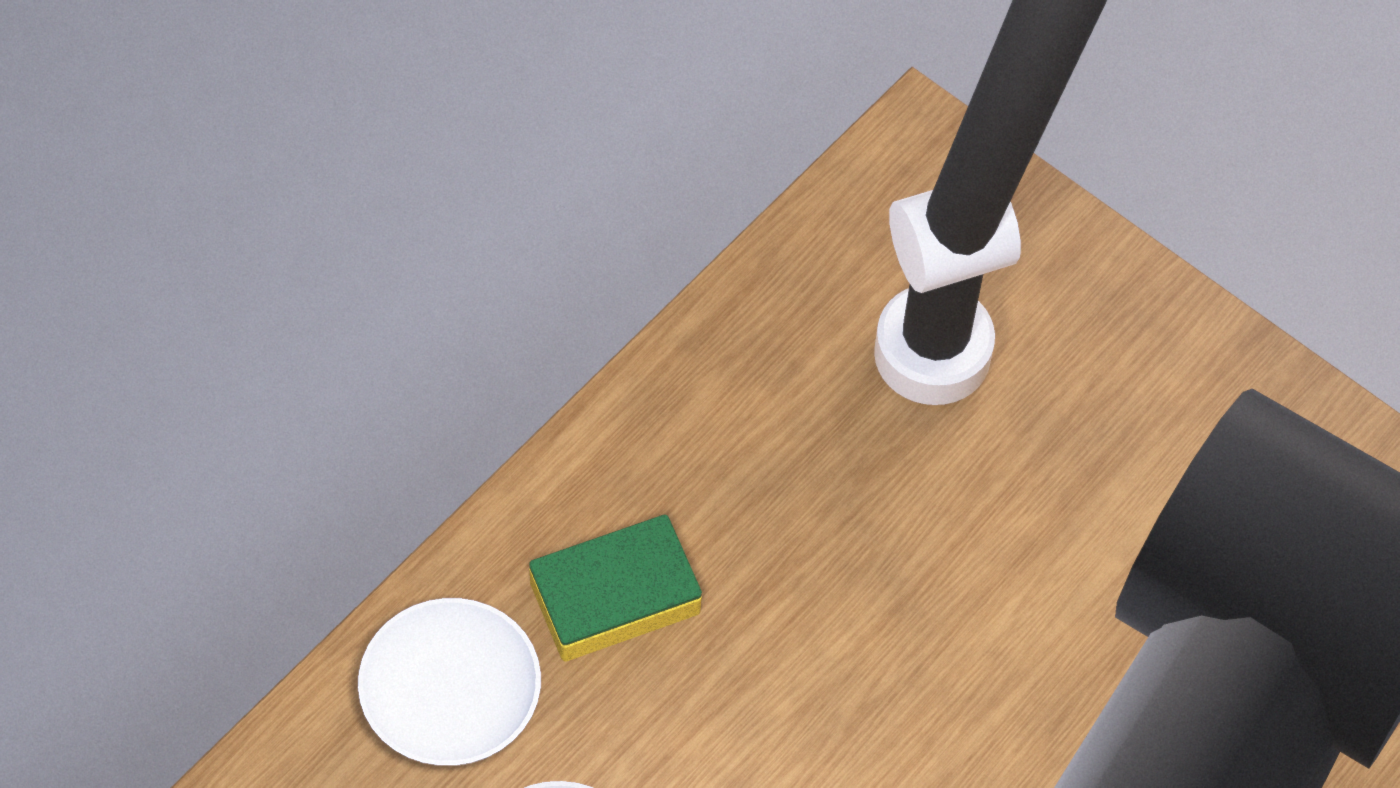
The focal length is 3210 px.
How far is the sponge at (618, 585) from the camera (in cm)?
207.1
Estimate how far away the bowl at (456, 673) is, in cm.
203.6
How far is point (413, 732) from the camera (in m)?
2.025
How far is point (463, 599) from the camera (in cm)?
204.4
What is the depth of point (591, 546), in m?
2.063
